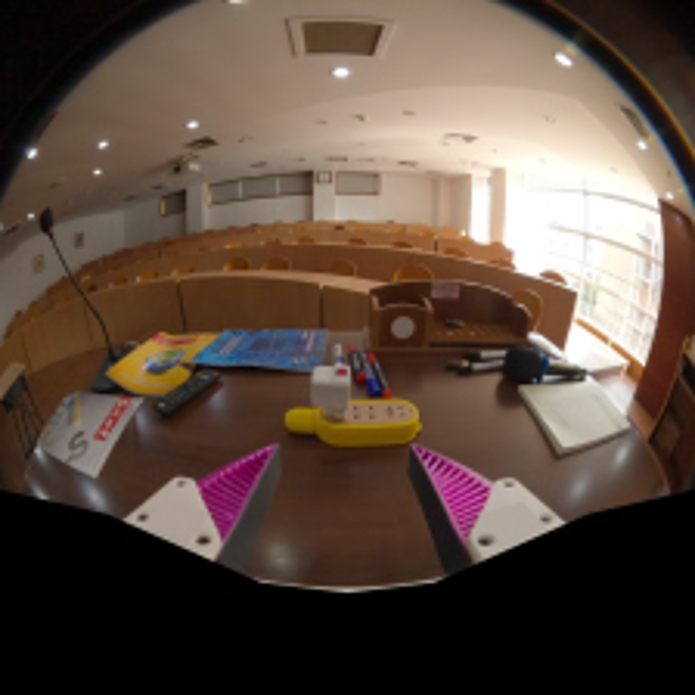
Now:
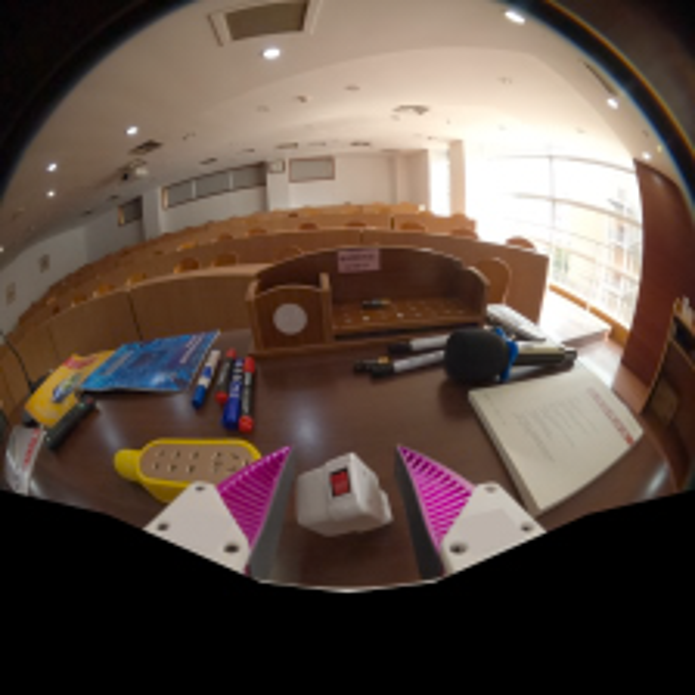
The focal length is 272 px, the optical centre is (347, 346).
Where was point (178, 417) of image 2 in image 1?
hidden
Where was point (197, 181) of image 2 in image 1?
[243, 182]
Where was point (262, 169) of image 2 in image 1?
[309, 178]
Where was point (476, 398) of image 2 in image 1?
[523, 390]
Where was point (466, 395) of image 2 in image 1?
[517, 389]
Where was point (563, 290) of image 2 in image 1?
[588, 324]
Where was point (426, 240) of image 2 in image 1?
[472, 270]
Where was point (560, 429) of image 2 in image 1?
[572, 412]
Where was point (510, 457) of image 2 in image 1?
[544, 421]
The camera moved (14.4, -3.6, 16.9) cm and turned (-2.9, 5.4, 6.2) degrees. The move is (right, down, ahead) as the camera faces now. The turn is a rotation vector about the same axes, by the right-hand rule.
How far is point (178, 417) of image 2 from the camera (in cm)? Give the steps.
Same point in image 1: hidden, so can't triangulate
Estimated depth ≈ 29.5 cm
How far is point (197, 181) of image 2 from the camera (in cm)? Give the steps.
Same point in image 1: (243, 182)
Lens distortion: too large to triangulate
Estimated depth ≈ 526.3 cm
